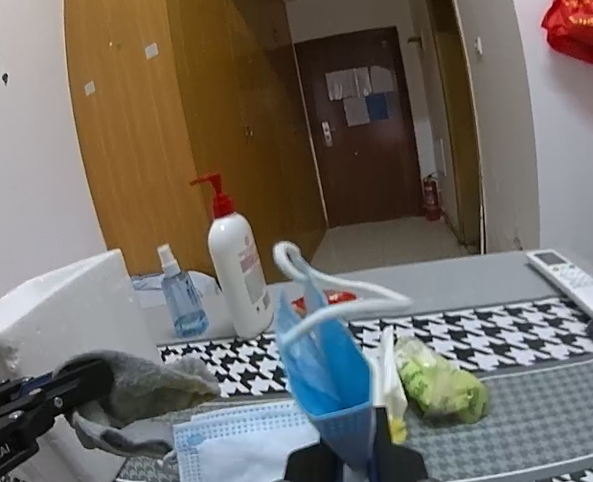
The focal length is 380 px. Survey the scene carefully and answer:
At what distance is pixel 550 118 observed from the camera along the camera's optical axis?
3.452ft

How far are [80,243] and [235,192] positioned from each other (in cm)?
79.8

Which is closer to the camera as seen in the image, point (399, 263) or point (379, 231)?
point (399, 263)

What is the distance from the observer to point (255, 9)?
2502 millimetres

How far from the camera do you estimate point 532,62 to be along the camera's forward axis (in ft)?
3.338

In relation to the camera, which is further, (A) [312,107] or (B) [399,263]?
(A) [312,107]

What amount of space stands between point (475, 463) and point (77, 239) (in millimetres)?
1740

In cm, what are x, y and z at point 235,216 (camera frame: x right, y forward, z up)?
(-7.1, 44.3, 3.0)

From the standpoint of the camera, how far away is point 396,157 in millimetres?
3750

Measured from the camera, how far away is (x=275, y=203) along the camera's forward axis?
2500mm

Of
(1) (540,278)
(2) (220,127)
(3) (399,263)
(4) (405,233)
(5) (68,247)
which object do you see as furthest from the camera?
(4) (405,233)

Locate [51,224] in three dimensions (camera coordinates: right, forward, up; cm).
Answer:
(-104.5, 137.5, 12.4)

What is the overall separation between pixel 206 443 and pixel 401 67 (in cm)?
397.0

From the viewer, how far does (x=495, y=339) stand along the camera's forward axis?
323 millimetres

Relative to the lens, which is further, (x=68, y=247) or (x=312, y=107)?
(x=312, y=107)

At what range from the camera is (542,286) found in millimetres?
400

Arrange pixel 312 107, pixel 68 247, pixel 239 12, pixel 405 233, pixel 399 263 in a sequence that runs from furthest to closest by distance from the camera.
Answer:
pixel 312 107, pixel 405 233, pixel 399 263, pixel 239 12, pixel 68 247

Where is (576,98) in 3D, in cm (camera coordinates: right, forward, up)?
(93.3, 100.1, 56.7)

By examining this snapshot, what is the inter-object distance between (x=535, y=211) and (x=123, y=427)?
141.6 centimetres

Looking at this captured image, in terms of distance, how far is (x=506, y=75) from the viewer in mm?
1244

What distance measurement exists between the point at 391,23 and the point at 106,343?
401.3 centimetres

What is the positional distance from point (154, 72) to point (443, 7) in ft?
6.688

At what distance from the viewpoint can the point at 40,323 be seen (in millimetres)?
234
